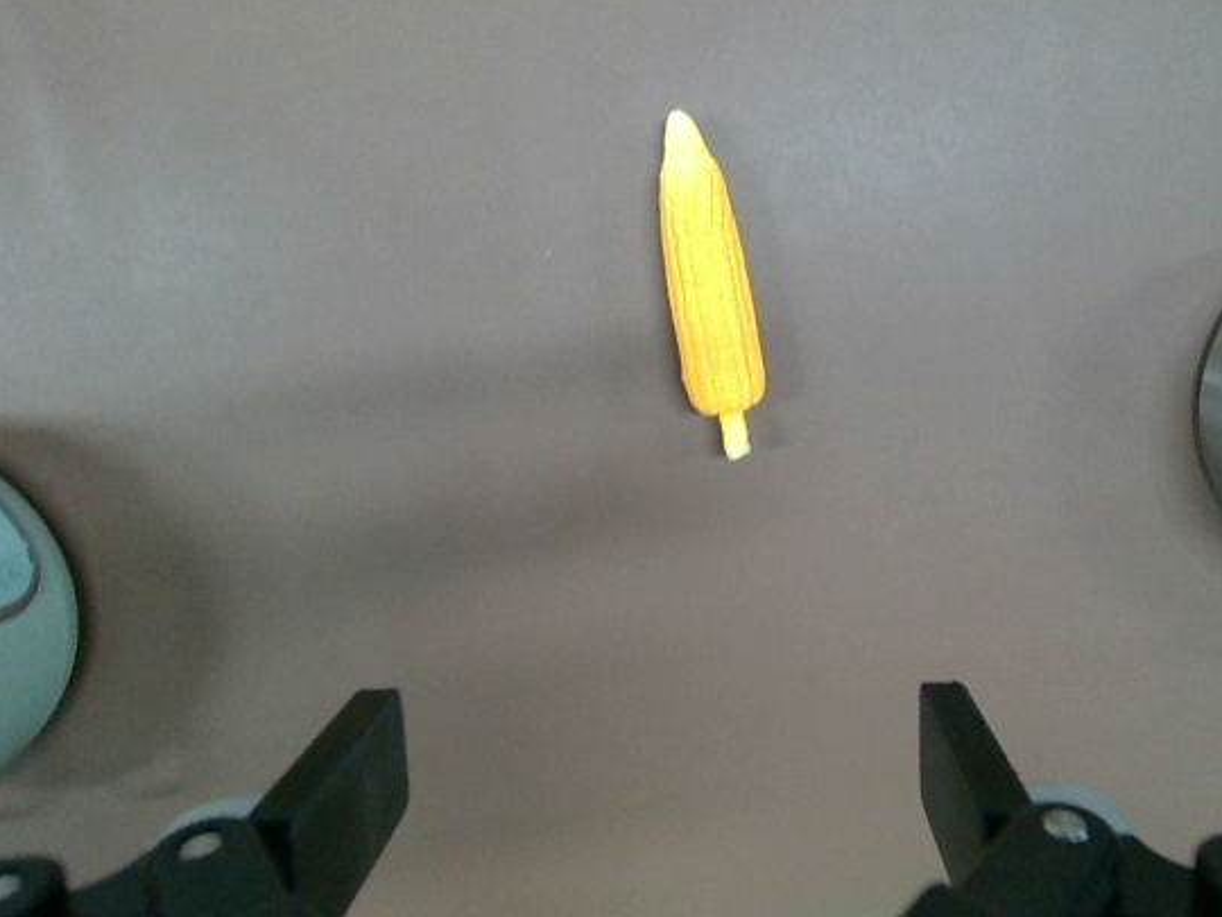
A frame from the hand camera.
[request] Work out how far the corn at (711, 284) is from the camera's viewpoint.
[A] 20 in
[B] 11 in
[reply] [A] 20 in
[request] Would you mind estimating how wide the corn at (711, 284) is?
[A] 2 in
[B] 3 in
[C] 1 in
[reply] [A] 2 in
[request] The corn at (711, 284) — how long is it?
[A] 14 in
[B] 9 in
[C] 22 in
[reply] [B] 9 in
